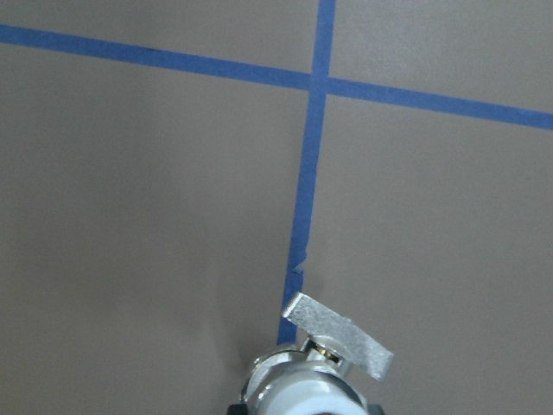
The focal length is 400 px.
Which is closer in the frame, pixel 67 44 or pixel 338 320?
pixel 338 320

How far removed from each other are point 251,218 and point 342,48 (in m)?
0.11

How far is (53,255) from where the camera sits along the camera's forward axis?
0.691ft

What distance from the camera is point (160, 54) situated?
0.727 ft

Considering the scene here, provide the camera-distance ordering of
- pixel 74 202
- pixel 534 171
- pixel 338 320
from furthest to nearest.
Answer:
pixel 534 171, pixel 74 202, pixel 338 320

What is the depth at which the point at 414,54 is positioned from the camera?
0.768ft

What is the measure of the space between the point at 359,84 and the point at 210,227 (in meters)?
0.12

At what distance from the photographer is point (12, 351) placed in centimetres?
20.6

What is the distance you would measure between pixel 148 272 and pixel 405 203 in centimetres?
14.7

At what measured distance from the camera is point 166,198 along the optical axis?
217mm

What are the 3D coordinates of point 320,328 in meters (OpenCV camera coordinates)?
(0.021, 0.056, 0.188)

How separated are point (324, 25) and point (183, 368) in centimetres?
20.6

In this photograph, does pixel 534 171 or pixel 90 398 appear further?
pixel 534 171

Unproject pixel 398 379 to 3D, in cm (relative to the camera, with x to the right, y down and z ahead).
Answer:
(6.7, 9.4, 22.1)

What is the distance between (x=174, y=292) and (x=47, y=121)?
0.374ft

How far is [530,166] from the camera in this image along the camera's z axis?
9.27 inches

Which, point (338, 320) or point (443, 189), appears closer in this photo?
point (338, 320)

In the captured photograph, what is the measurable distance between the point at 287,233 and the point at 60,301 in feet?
0.41

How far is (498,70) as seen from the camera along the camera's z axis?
23.8 centimetres

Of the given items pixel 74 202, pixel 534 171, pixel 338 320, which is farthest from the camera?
pixel 534 171

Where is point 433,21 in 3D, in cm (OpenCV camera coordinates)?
(9.3, -11.1, 23.6)

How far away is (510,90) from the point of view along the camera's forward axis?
0.24 m

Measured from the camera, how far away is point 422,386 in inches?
8.74
